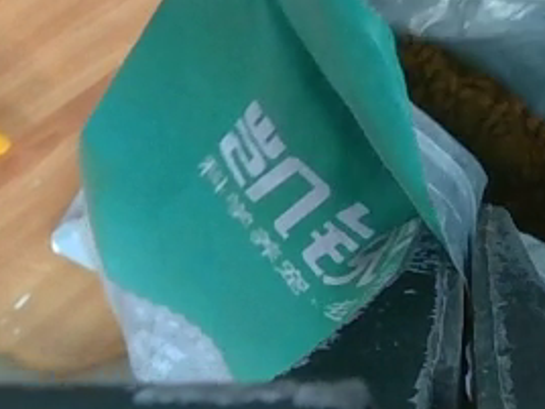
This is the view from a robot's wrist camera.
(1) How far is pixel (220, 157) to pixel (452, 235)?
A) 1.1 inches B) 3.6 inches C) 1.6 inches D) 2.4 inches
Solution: D)
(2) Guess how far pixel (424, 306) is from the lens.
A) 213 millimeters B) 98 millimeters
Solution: B)
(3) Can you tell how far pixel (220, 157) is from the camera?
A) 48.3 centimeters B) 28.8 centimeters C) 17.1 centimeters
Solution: C)
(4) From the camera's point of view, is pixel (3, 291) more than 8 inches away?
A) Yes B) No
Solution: A)
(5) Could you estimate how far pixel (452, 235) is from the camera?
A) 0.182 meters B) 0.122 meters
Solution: B)
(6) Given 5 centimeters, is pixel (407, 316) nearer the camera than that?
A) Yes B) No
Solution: B)
